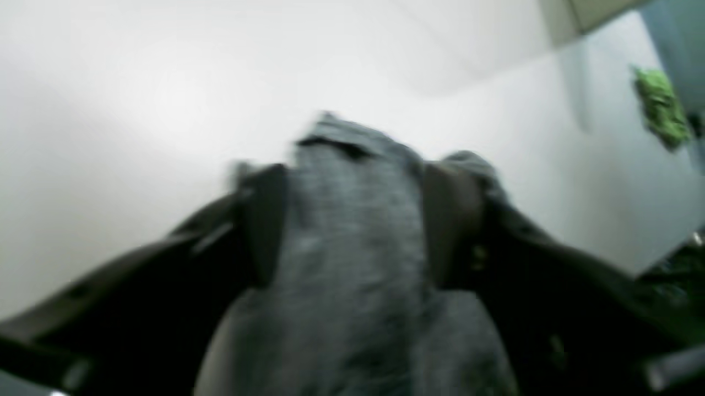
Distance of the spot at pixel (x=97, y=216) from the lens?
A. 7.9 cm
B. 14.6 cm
B

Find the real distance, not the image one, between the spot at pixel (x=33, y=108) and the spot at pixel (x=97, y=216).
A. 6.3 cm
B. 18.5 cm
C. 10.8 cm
A

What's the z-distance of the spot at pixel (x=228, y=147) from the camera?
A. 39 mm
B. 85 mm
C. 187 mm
C

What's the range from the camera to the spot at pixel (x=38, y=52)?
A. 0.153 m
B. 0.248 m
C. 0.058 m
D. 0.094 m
A

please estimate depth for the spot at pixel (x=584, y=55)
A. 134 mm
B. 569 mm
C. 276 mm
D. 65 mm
B

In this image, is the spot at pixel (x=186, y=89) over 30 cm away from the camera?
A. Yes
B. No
B

